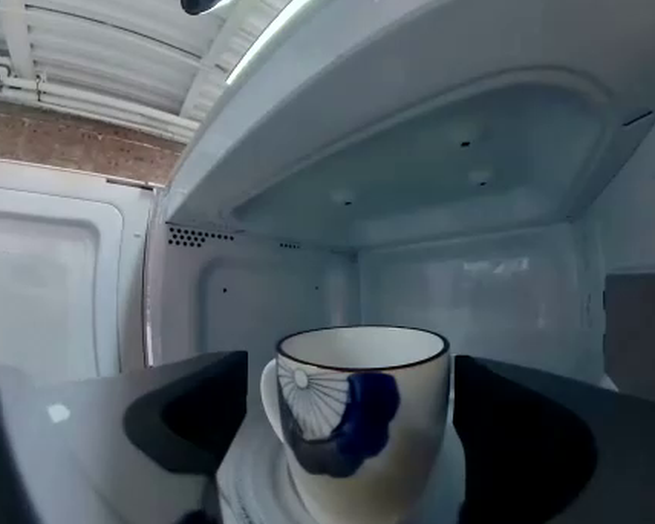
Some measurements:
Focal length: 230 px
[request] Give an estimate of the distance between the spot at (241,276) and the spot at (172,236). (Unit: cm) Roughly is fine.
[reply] 8
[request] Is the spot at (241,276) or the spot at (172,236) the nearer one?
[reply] spot at (172,236)
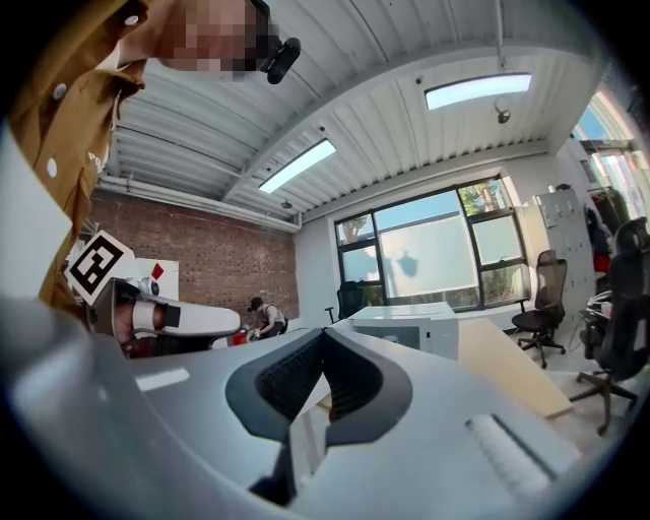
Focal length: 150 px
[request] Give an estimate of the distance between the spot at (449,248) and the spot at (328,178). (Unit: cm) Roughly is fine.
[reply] 253
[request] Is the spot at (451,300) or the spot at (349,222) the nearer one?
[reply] spot at (451,300)
